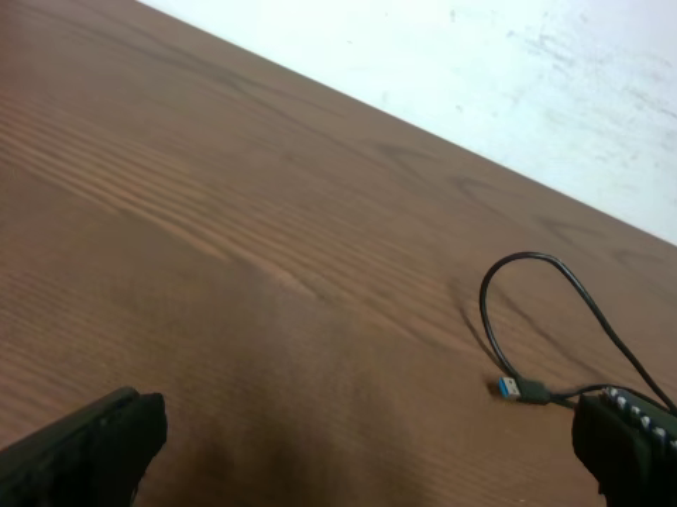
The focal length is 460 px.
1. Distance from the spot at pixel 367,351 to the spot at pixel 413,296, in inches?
Close to 2.8 inches.
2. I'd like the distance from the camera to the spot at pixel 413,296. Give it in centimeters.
Close to 33.7 centimeters.
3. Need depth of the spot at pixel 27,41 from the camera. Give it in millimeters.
425 millimeters.
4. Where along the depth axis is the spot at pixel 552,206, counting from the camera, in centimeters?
The depth is 53.3 centimeters.
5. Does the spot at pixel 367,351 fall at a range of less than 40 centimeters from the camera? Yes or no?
Yes.
